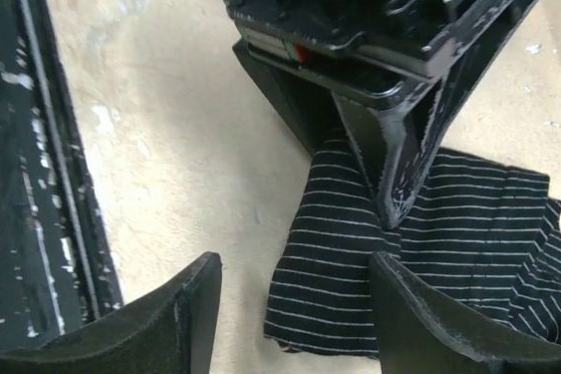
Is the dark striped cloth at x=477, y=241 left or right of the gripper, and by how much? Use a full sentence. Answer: To line the gripper up with the dark striped cloth at x=477, y=241, it needs to move 7.8 centimeters to the right.
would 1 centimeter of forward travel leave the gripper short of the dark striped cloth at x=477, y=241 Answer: yep
